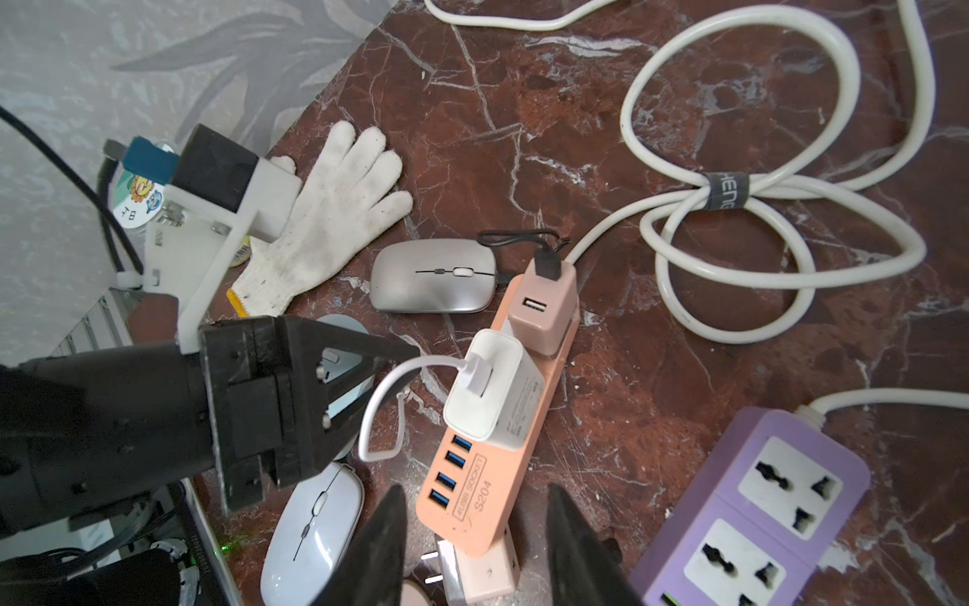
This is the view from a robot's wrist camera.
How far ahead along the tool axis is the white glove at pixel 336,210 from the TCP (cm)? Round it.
approximately 27 cm
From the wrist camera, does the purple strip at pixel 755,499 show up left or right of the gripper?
right
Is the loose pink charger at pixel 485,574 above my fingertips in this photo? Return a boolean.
false
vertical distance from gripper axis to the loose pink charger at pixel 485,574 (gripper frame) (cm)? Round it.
down: 14 cm
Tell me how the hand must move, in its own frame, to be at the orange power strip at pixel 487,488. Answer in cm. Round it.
right: 1 cm, down: 9 cm, forward: 7 cm
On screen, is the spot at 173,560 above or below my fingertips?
below
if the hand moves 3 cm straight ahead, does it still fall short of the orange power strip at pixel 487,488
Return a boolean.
true
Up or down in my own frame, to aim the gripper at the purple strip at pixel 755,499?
down
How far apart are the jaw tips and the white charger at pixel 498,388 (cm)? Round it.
approximately 6 cm
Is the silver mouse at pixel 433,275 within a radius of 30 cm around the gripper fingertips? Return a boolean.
true
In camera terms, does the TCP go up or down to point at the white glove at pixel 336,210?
up
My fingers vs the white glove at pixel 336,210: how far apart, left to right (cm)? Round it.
left: 13 cm
